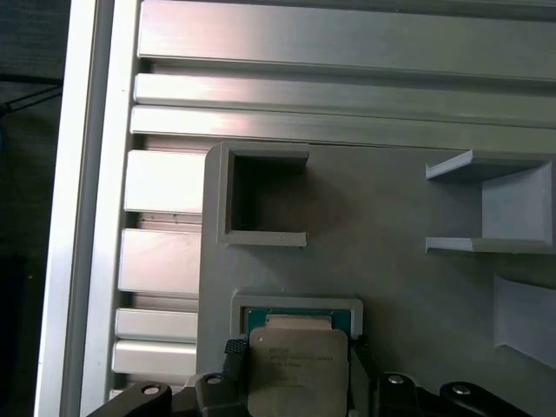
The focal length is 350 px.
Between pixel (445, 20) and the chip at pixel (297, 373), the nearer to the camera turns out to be the chip at pixel (297, 373).
